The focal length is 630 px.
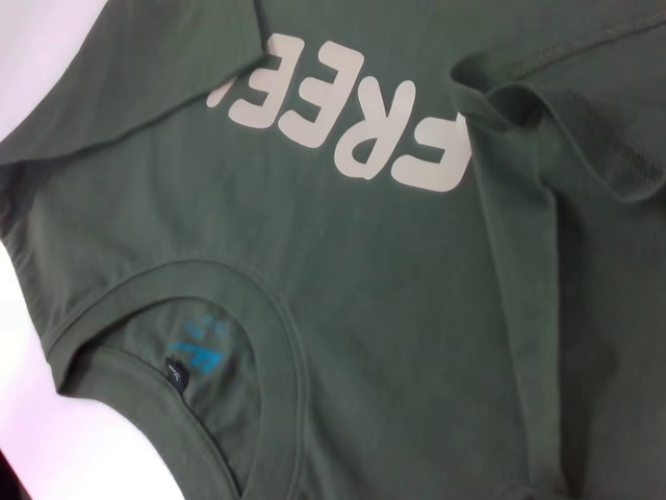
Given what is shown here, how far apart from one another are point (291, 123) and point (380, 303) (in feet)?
0.393

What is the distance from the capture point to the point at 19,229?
435mm

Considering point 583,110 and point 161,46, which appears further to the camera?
point 161,46

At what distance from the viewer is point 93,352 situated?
35.4cm

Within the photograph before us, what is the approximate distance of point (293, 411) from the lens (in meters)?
0.278

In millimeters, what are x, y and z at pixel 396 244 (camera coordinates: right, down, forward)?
(26, -4, 280)

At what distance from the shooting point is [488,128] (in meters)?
0.268

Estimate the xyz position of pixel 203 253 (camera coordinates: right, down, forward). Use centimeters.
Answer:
(-7.3, 0.0, 33.8)

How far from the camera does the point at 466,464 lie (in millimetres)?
235

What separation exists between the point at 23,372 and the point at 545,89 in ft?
1.113

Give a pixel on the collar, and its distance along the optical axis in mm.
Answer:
(185,279), 338 mm

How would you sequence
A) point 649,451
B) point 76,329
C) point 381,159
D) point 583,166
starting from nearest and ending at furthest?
point 649,451
point 583,166
point 381,159
point 76,329

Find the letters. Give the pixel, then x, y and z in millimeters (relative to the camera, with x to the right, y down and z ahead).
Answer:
(328, 102), at (-6, -78, 329)

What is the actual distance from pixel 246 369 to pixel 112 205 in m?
0.156

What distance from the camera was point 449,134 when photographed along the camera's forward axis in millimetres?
283

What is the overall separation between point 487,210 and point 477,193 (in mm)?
11

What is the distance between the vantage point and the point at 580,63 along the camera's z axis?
0.854ft

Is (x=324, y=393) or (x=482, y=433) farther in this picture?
(x=324, y=393)

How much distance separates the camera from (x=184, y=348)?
12.73 inches
